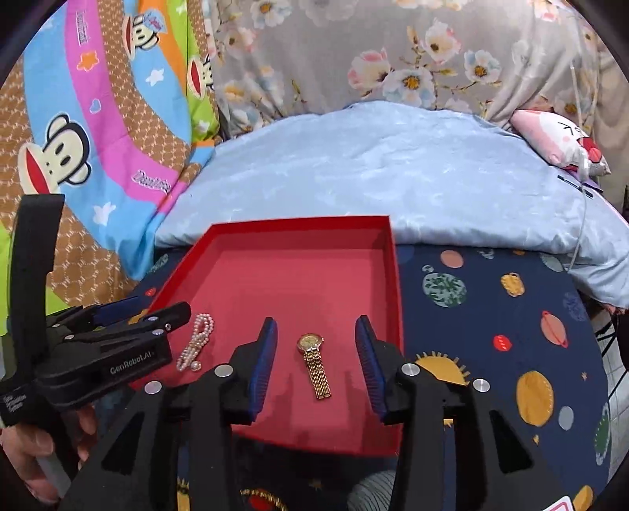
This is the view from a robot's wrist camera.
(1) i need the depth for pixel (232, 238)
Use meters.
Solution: 0.329m
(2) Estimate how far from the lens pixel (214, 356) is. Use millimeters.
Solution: 216mm
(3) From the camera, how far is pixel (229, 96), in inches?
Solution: 32.8in
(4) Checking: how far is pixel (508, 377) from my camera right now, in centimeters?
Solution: 14.8cm
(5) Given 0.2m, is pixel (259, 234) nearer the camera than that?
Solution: No
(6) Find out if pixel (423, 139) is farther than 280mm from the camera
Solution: Yes
